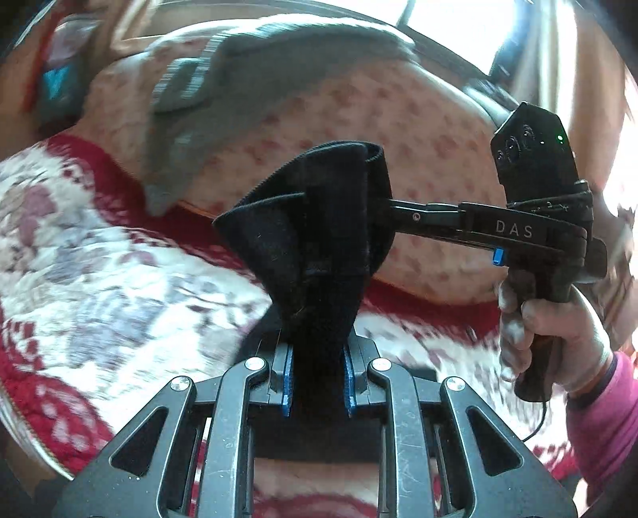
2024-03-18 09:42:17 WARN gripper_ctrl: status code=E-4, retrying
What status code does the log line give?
The status code is E-4.

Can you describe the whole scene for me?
Black gripper jaws reach up from the bottom of the view toward a dark piece of fabric, which a second handheld tool also reaches from the right. Behind them is a red and cream floral cover, with a pinkish patterned backrest that has a grey-green cloth draped over it. Bright light comes in through a window at the top.

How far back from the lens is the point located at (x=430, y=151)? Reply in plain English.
It's about 48.2cm away.

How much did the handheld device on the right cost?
Can't tell from the photo.

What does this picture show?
A gripper's jaws are at a piece of black fabric in front of patterned upholstery, while a hand holds another handheld device on the right.

